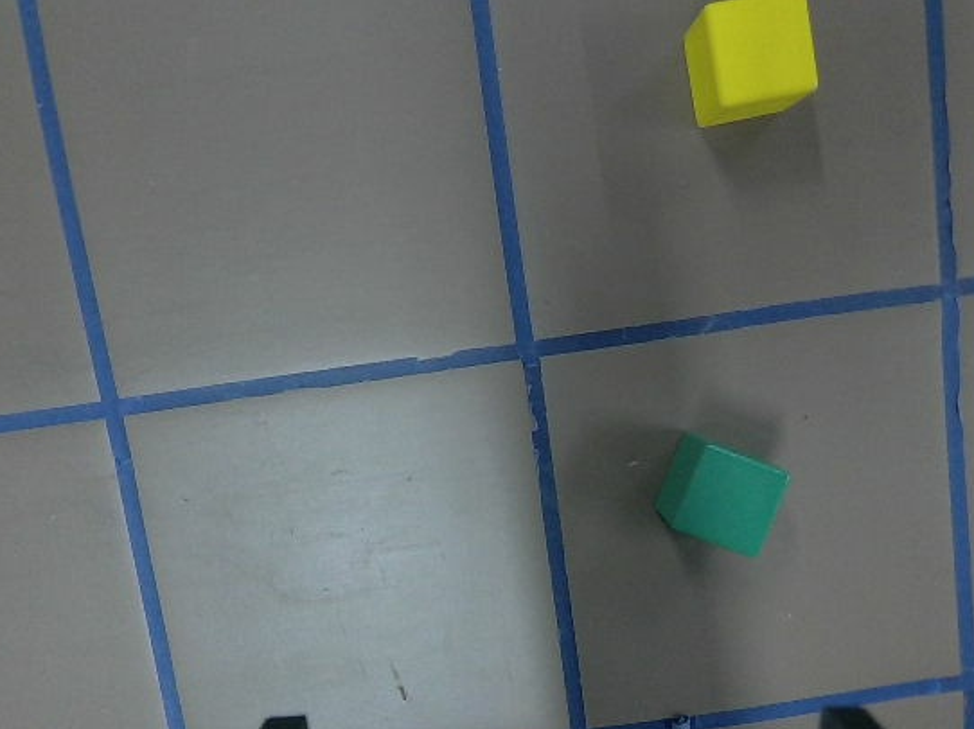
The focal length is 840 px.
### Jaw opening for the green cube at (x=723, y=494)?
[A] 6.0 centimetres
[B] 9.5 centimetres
[A]

